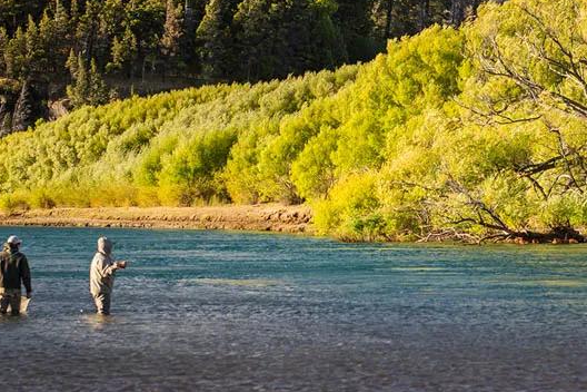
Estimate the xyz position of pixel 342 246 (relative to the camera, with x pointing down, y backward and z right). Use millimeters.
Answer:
(3061, -63749, 3059)

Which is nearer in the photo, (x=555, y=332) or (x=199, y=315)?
(x=555, y=332)

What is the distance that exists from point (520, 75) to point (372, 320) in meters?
32.8

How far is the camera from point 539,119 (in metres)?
56.3

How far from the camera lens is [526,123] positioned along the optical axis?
187 feet

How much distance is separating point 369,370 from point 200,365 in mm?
3516

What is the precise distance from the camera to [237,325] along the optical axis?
28390 millimetres

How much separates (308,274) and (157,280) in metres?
6.22

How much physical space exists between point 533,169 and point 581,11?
934 centimetres

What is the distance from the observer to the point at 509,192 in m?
55.5

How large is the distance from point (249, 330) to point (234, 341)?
204 cm

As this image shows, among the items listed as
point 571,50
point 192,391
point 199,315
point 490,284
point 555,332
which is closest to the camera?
point 192,391

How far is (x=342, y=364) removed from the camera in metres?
21.5

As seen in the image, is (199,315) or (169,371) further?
(199,315)

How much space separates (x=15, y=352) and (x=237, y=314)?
8.19m

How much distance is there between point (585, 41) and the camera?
182 feet

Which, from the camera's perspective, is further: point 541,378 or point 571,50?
point 571,50

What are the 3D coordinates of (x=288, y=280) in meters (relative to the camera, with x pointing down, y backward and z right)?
(3.36, -42.66, -0.14)

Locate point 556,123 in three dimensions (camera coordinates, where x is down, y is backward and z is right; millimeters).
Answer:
(-4021, -56672, 14679)

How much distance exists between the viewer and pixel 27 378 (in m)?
20.8

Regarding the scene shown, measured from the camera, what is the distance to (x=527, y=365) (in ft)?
67.6

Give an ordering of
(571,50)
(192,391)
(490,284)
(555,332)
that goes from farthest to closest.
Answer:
(571,50)
(490,284)
(555,332)
(192,391)

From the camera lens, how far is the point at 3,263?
30602 millimetres
